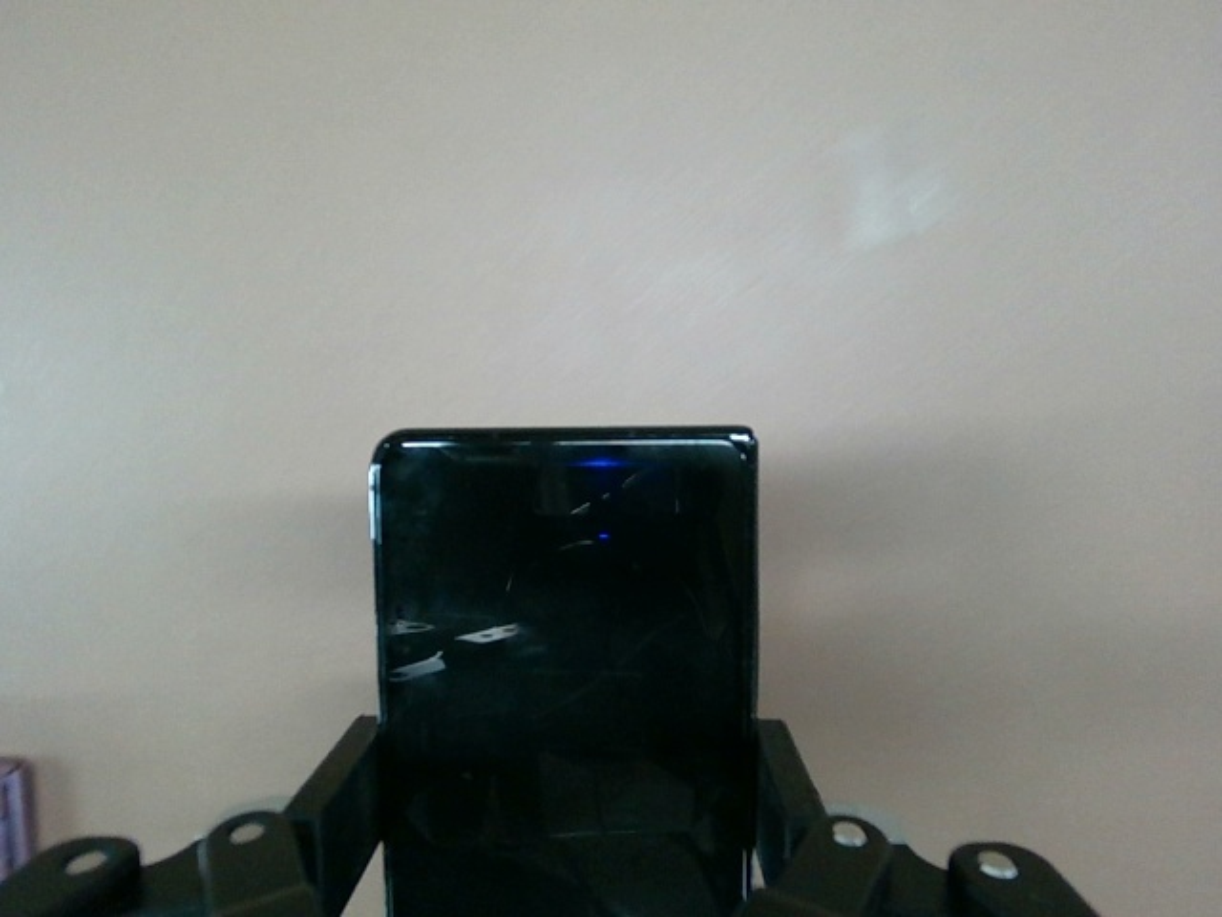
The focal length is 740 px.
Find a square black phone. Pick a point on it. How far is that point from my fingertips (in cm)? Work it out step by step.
Where the fingertips would meet: pixel (570, 746), depth ≈ 16.4 cm
Square black phone: pixel (566, 572), depth ≈ 13.2 cm
Ahead = object depth - fingertip depth = 13.2 - 16.4 = -3.2 cm
Right of the fingertips ≈ 0.1 cm
Down from the fingertips ≈ -4.4 cm
Total distance = sqrt(ahead^2 + right^2 + down^2) = sqrt((-3.2)^2 + 0.1^2 + (-4.4)^2) = 5.4 cm
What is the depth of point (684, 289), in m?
0.215
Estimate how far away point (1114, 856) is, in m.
0.222
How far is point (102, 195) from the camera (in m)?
0.224
